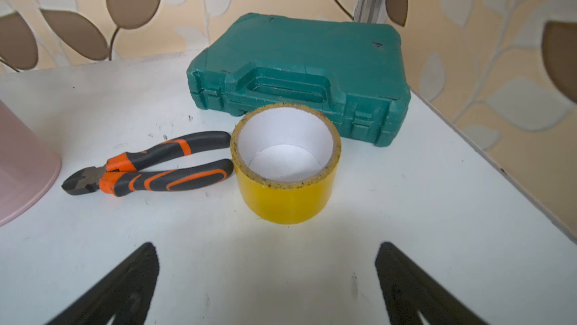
- What's the approach-axis offset to the yellow roll located at x=290, y=198 from the fingertips?
(1) 0.111 m
(2) 0.057 m
- 2
- You're trying to reach the yellow roll located at x=290, y=198. Move left or right?
(1) right
(2) left
- 1
- Left or right: where is the pink cup located at x=0, y=168 relative to the jaws?
(1) left
(2) right
- 1
- Would moving the gripper 0.04 m in its pointing direction leave it still before the pink cup located at x=0, y=168?
(1) Yes
(2) No
- 1
